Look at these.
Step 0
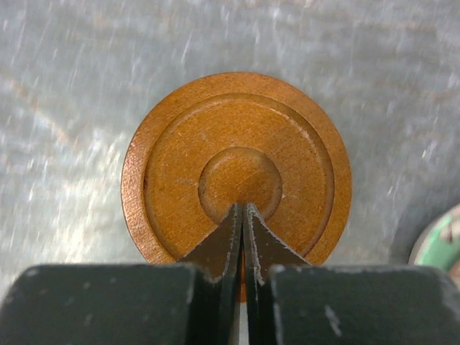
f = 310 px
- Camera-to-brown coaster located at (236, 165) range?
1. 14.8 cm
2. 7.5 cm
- 1
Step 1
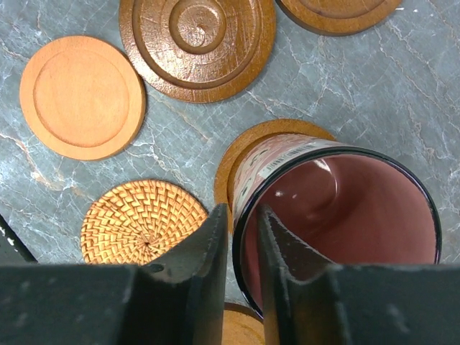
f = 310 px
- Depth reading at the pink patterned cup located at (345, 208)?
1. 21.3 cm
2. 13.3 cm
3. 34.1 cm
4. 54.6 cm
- 1
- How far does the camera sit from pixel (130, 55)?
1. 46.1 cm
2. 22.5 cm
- 2
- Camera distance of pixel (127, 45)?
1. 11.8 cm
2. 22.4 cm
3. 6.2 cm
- 2
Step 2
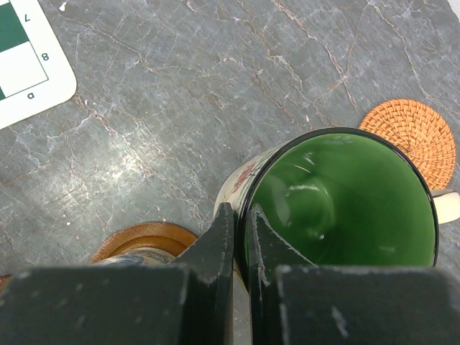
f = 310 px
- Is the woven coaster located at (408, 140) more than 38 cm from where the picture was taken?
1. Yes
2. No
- 2
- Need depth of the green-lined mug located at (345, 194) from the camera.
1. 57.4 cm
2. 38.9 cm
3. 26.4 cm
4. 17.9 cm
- 4
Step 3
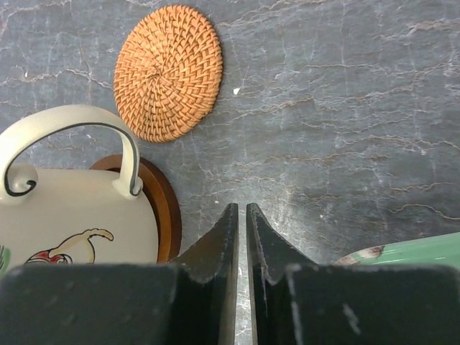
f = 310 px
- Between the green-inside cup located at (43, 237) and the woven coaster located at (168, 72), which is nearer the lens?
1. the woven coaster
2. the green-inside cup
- 2
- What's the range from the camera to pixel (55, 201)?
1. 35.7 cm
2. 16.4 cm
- 2
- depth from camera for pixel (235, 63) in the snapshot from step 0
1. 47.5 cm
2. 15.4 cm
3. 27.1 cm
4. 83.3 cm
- 2
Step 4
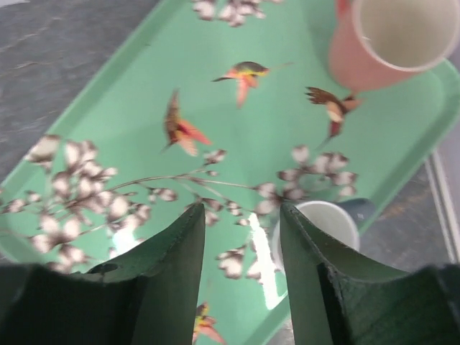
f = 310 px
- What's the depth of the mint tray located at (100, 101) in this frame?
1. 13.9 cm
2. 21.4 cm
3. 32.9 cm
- 3
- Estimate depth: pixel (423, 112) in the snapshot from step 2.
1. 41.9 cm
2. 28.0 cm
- 2
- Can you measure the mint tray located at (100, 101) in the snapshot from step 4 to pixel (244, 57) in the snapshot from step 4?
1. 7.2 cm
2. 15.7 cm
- 2
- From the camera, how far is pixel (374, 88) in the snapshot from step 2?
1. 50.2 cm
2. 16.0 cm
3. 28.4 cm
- 3
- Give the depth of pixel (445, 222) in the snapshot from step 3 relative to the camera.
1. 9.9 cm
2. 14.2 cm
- 2
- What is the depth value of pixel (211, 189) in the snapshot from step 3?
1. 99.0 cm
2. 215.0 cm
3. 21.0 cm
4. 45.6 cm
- 3
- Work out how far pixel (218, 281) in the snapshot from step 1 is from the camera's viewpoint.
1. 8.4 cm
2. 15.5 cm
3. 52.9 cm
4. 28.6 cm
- 1
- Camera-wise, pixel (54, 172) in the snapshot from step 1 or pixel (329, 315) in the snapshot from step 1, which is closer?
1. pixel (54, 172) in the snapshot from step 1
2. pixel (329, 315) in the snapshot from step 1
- 2
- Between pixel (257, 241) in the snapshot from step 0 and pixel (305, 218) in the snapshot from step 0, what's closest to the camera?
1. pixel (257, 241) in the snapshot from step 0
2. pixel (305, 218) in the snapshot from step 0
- 1
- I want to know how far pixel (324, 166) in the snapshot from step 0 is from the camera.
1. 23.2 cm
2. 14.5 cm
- 2
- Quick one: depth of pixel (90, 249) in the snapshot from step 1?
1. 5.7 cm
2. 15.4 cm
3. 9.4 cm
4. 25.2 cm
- 4
